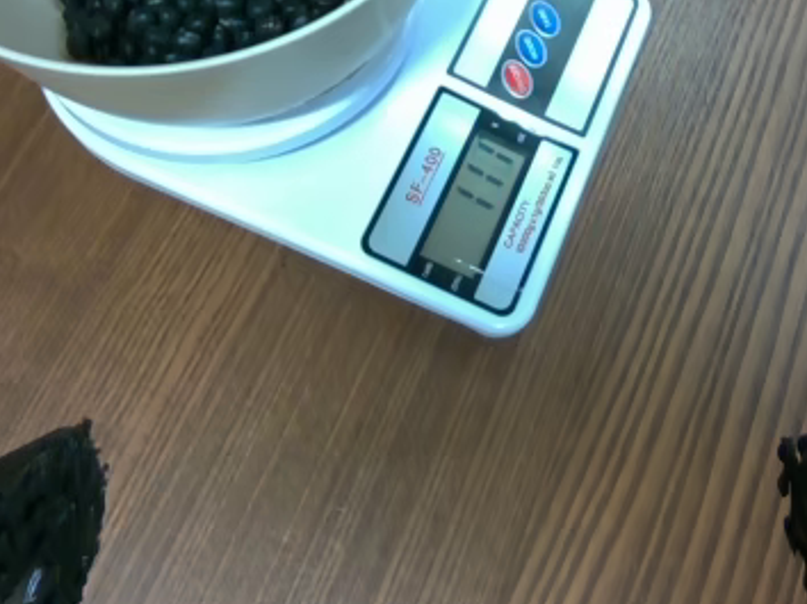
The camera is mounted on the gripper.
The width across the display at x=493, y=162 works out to 20 millimetres.
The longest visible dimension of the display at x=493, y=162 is 50 millimetres.
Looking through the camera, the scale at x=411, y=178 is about 257 millimetres away.
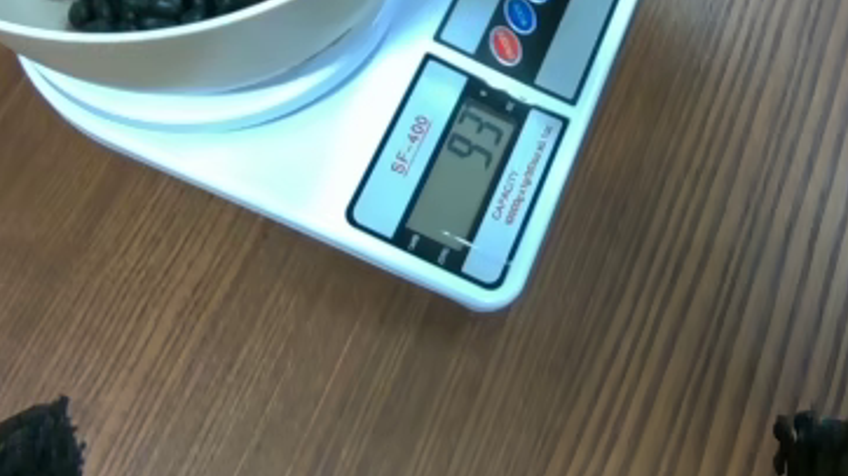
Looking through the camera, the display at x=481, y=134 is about 263 millimetres away.
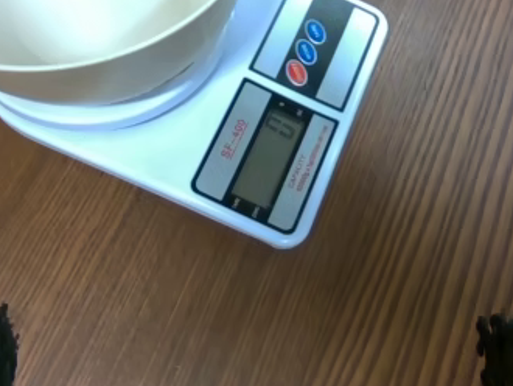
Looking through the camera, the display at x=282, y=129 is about 263 millimetres away.
